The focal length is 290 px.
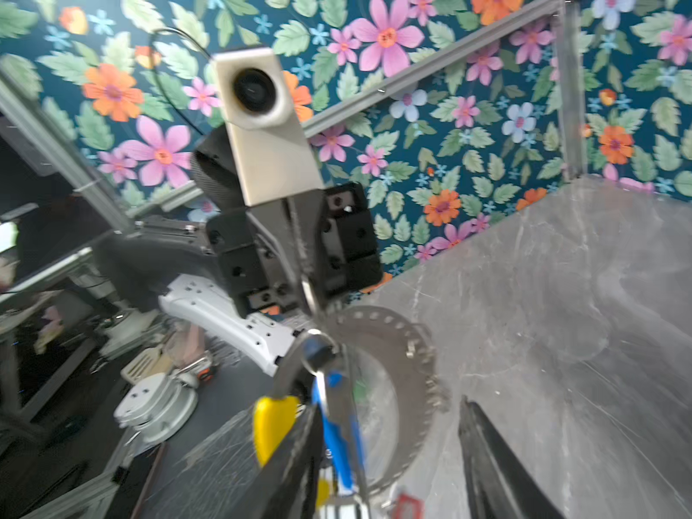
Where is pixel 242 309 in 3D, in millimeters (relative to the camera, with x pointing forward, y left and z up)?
(205, 66, -30)

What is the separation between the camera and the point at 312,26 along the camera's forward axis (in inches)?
22.41

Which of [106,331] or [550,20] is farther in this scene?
[106,331]

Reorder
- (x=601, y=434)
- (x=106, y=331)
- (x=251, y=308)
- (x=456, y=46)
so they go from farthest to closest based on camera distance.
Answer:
(x=106, y=331), (x=456, y=46), (x=601, y=434), (x=251, y=308)

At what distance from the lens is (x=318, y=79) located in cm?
60.7

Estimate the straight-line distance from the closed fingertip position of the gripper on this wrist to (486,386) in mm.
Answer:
408

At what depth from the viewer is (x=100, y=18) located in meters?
0.552

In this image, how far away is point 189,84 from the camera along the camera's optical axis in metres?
0.601

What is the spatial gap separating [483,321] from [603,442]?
0.756ft

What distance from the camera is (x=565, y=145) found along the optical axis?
700 millimetres

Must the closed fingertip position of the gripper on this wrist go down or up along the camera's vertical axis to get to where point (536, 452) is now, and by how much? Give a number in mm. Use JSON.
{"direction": "down", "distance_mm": 175}

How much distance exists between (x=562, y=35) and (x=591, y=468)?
0.778 metres

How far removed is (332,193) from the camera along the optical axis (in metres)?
0.199

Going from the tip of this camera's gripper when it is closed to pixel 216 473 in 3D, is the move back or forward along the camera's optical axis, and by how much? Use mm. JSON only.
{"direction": "back", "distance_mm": 24}

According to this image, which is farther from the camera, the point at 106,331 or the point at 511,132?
the point at 106,331

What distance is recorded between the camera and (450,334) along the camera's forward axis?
0.527 metres

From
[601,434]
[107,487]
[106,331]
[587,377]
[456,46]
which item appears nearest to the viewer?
[601,434]

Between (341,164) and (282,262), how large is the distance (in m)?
0.591

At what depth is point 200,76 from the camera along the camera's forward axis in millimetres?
595

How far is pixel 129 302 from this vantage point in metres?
0.454

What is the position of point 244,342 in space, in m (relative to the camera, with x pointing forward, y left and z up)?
(0.463, 0.146, -0.114)

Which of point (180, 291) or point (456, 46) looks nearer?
point (180, 291)

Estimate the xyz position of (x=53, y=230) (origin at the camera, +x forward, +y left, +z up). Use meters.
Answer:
(0.764, 0.647, 0.064)

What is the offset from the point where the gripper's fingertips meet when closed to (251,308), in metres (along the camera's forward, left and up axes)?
(0.110, 0.074, 0.018)

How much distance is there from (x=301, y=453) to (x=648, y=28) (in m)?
0.782

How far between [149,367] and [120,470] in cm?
23.6

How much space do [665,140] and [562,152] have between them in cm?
24.5
